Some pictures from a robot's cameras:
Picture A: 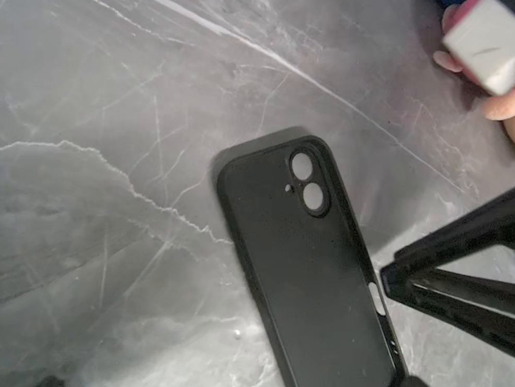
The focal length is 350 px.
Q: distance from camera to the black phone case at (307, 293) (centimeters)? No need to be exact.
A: That's 19 cm.
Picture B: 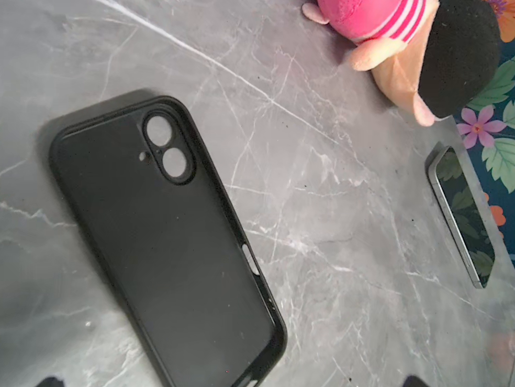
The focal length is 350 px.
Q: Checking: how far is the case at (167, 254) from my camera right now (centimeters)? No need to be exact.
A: Approximately 18 cm.
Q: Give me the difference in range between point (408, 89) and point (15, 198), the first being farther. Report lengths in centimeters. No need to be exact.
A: The gap is 19 cm.
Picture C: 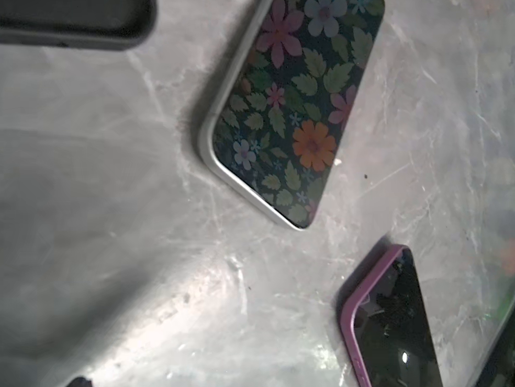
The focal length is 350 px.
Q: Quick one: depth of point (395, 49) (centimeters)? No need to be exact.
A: Estimated at 23 cm.
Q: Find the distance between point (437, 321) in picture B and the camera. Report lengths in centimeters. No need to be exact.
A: The camera is 34 cm from point (437, 321) in picture B.
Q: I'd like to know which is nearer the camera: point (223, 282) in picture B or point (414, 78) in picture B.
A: Closer: point (223, 282) in picture B
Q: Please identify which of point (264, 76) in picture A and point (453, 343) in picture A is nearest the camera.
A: Point (264, 76) in picture A is closer.
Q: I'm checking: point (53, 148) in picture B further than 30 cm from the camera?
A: no
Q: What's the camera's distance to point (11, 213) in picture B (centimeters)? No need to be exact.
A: About 14 cm from the camera.
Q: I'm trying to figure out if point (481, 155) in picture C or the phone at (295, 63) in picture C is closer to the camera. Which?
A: Should be the phone at (295, 63) in picture C.
